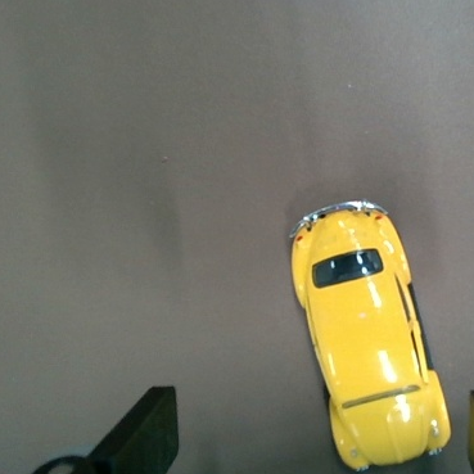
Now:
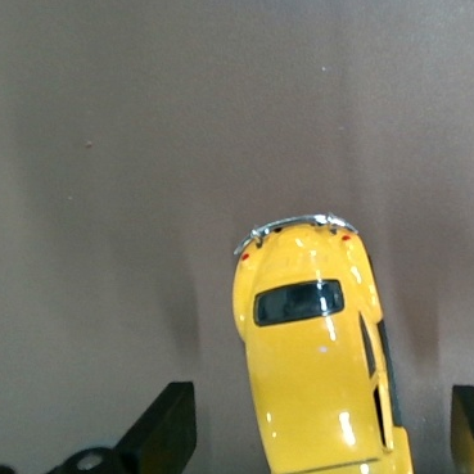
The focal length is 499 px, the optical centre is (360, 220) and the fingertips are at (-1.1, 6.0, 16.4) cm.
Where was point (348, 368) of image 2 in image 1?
[389, 315]
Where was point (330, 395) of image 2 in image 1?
[377, 337]
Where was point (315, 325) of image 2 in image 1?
[360, 284]
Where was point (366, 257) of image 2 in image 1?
[396, 233]
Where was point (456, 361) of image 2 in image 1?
[472, 312]
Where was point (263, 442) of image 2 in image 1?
[325, 379]
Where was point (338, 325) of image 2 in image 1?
[379, 283]
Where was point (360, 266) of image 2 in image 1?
[391, 240]
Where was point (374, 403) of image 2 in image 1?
[411, 342]
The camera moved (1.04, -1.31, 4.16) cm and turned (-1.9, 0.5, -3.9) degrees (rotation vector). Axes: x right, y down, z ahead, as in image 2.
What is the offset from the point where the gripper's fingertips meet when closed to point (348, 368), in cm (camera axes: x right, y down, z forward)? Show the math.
Same point in image 1: (389, 315)
Lens distortion: small
Without the rotation = (389, 315) rotated by (1.9, -0.5, 3.9) degrees = (379, 300)
Disparity in y = 300 - 368 = -68 px
Pixels from centre = 300 - 220 = 80 px
Depth = (focal length · move down - pixels from centre · move ahead) / disparity = (499 · (-1.31) - 80 · 4.16) / (-68) = (-653.69 - 332.8) / (-68) = -986.49 / (-68) = 14.5 cm
Right of the camera = (x - centre x) · depth / focal length = (348 - 360) · 14.5 / 499 = -0.3 cm
Down from the camera = (y - centre y) · depth / focal length = (368 - 220) · 14.5 / 499 = 4.3 cm
Offset = (right, down, depth) - fingertips = (-0.3, 4.3, 14.5) - (-1.1, 6.0, 16.4) = (0.8, -1.7, -1.9) cm
Would the fingertips close on that exact spot? no
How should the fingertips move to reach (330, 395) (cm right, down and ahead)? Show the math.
Same point in image 1: (377, 337)
Lens distortion: small
Without the rotation = (377, 337) rotated by (1.9, -0.5, 3.9) degrees = (365, 320)
Disparity in y = 320 - 395 = -75 px
Pixels from centre = 320 - 220 = 100 px
Depth = (focal length · move down - pixels from centre · move ahead) / disparity = (499 · (-1.31) - 100 · 4.16) / (-75) = (-653.69 - 416) / (-75) = -1069.69 / (-75) = 14.3 cm
Right of the camera = (x - centre x) · depth / focal length = (330 - 360) · 14.3 / 499 = -0.9 cm
Down from the camera = (y - centre y) · depth / focal length = (395 - 220) · 14.3 / 499 = 5.0 cm
Offset = (right, down, depth) - fingertips = (-0.9, 5.0, 14.3) - (-1.1, 6.0, 16.4) = (0.2, -1.0, -2.1) cm
Would the fingertips close on that exact spot? maybe
